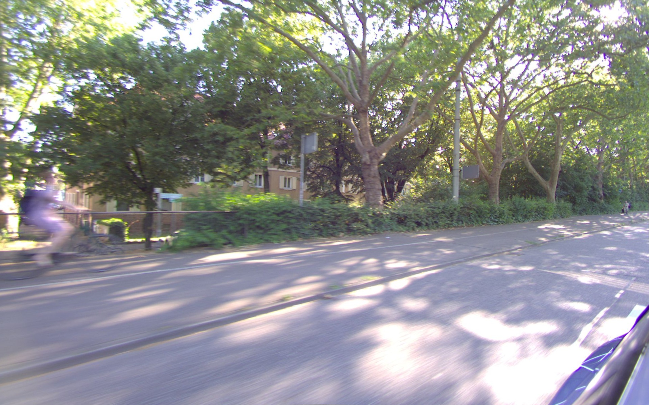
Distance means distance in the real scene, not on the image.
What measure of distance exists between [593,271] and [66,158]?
21.7 metres

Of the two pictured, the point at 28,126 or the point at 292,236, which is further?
the point at 28,126

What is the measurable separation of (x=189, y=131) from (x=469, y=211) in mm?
16166

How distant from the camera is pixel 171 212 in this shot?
8.74m

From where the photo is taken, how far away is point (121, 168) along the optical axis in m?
19.2

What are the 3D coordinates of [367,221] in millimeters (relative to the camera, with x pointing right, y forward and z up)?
(1963, 13790, -925)

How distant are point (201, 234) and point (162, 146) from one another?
28.2ft

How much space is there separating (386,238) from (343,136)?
773 inches

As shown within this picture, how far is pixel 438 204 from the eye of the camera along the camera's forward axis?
16.6 metres

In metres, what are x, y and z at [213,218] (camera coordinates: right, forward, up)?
(-3.10, 9.80, -0.57)

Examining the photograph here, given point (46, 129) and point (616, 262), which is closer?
point (616, 262)

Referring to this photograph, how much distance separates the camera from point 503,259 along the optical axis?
9.09m

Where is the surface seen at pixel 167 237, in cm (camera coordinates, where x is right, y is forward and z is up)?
(-389, 854, -95)

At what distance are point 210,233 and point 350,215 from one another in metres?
5.87

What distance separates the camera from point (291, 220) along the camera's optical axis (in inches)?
436

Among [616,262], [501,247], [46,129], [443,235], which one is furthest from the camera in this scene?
[46,129]

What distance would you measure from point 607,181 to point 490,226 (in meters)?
36.7

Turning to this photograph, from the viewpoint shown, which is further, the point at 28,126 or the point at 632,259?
the point at 28,126

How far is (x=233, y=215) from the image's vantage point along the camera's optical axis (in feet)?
32.5

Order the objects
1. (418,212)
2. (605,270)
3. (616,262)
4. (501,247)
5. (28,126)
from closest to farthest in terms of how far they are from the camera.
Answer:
(605,270) → (616,262) → (501,247) → (418,212) → (28,126)

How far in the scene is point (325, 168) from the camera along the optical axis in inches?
1185

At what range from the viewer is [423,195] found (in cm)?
1811

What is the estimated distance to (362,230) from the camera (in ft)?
43.5
